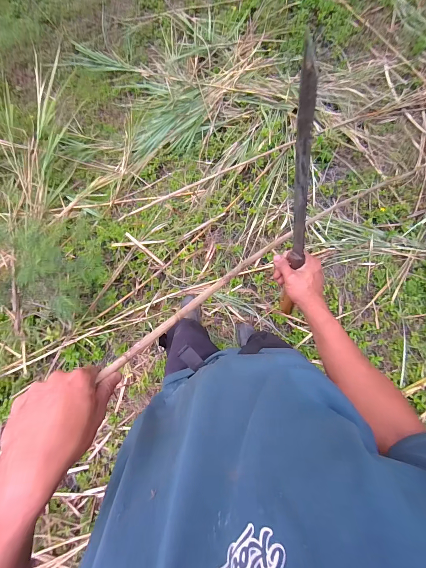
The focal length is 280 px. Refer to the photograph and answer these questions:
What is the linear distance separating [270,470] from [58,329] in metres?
1.414

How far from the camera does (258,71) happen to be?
223.4 cm

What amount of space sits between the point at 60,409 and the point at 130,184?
2261 millimetres

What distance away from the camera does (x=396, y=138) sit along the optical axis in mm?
1860

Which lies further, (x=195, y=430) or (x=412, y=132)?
(x=412, y=132)

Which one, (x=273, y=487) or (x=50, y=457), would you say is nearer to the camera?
(x=273, y=487)

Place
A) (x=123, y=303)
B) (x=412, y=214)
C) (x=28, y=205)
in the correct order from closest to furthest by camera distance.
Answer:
1. (x=123, y=303)
2. (x=412, y=214)
3. (x=28, y=205)

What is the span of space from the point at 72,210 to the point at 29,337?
1177 millimetres

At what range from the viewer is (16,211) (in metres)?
2.351

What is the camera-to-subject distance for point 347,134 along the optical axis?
5.791 feet

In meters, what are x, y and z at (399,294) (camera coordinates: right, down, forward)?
(0.998, 0.057, 1.470)

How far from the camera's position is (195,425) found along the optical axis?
283mm

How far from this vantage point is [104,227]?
1863 millimetres

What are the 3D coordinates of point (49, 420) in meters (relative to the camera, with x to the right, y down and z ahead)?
(-0.152, 0.127, 0.257)

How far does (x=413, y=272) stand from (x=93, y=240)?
1.909 meters

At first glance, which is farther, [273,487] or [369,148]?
[369,148]

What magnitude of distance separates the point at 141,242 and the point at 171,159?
108.5 centimetres

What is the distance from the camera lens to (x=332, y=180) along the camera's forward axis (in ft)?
5.617

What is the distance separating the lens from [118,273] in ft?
5.265

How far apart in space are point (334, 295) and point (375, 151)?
1.096 m

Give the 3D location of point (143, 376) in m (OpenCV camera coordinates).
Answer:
(-0.345, 0.459, 1.363)

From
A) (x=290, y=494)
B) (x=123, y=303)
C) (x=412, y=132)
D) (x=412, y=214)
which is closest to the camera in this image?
(x=290, y=494)

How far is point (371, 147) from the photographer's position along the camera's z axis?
1824 millimetres
